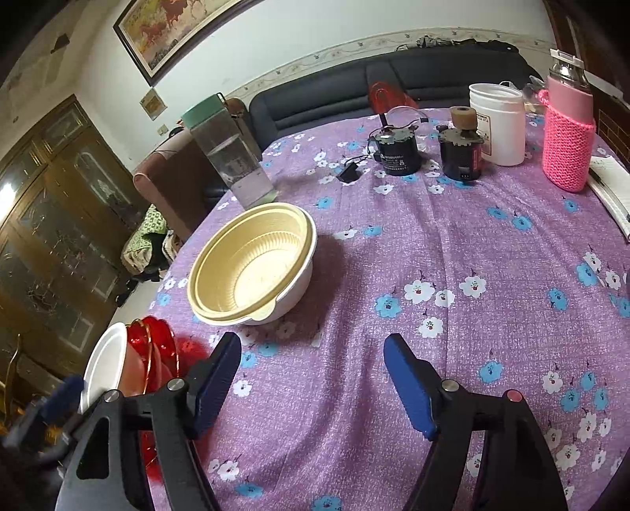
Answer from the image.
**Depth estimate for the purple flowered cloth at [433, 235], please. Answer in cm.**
22.1cm

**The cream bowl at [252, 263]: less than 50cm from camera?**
yep

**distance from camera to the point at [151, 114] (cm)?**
166.8cm

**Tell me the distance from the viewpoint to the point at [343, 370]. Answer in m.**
0.181m

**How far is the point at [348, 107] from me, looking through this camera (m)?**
1.110m

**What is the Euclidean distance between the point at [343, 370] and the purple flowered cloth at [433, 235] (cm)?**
15.7cm

